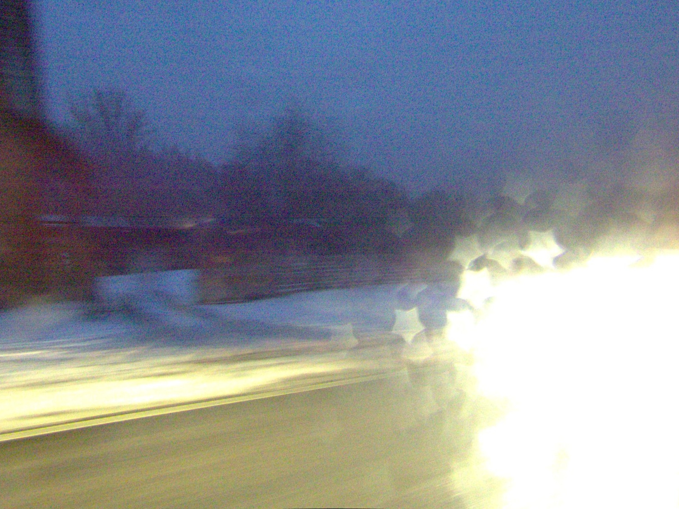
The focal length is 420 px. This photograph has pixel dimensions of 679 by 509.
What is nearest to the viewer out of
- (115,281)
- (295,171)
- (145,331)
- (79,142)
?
(145,331)

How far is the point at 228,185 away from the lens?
2566cm

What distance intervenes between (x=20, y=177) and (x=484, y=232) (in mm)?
23022

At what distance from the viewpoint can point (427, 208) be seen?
1063 inches

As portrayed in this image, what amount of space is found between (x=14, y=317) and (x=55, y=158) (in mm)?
6894

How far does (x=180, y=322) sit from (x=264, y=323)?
222 centimetres

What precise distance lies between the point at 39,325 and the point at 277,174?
59.8 ft

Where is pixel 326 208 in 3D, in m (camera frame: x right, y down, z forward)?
(-0.78, -2.79, 26.09)

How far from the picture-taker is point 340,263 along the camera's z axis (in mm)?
18168

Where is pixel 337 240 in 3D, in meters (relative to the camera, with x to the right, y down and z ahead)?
(-0.28, -1.93, 59.80)

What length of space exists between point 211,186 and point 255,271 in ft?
36.8

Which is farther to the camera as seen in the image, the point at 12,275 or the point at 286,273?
the point at 286,273

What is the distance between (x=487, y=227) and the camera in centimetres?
2605

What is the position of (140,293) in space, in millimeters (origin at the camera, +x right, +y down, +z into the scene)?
(-8854, 1659, 18555)

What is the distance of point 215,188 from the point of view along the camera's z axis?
2406cm

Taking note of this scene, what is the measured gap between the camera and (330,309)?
11120 millimetres

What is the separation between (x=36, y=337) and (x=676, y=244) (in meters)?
27.5

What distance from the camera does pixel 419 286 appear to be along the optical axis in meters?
15.5

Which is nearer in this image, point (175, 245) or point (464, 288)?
point (464, 288)

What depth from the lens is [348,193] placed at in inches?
984

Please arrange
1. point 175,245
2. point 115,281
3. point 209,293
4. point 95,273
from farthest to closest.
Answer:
point 175,245, point 115,281, point 209,293, point 95,273

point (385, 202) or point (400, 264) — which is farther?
point (385, 202)

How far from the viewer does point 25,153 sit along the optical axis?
1357 cm
